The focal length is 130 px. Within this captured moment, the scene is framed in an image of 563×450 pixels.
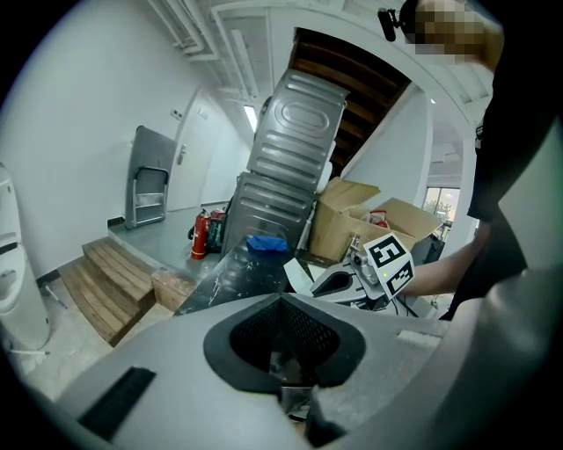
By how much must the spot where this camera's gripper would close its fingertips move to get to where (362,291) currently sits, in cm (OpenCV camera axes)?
(13.3, 6.1, 8.5)

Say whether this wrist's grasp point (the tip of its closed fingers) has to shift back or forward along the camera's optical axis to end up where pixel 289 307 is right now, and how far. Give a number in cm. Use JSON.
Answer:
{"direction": "back", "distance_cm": 1.8}

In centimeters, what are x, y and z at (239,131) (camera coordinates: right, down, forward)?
(-115.4, -261.8, 314.3)

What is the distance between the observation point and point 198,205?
107.14 inches

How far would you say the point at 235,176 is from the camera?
405.7cm

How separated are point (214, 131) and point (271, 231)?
2755mm

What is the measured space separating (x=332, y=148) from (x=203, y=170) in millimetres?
2667

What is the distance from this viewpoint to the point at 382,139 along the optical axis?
1332 millimetres

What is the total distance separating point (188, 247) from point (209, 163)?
2.175 meters

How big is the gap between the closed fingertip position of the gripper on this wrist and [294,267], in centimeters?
14.7

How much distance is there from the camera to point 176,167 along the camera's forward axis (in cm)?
173.8

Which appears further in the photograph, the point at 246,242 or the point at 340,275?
the point at 246,242

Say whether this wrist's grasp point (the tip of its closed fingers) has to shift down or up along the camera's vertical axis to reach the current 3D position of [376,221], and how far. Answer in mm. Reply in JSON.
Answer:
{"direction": "up", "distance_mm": 80}

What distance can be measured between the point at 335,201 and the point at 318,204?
19.3 cm

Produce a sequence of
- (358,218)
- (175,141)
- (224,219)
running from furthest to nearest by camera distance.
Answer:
(175,141)
(224,219)
(358,218)

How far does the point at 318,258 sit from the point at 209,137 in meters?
3.002

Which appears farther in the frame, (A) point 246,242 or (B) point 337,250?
(B) point 337,250

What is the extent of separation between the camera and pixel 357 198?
0.632m

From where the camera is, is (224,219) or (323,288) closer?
(323,288)

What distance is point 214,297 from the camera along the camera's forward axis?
0.215 meters

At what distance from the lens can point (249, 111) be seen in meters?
2.160

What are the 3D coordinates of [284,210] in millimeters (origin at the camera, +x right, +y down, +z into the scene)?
(21, -98, 859)

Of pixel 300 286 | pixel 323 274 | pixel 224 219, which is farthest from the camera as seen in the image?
pixel 224 219

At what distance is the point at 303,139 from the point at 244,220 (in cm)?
64.9

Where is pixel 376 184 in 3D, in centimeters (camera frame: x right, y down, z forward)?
(113.3, -49.7, 135.6)

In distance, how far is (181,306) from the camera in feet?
0.547

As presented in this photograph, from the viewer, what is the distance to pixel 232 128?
280.8 centimetres
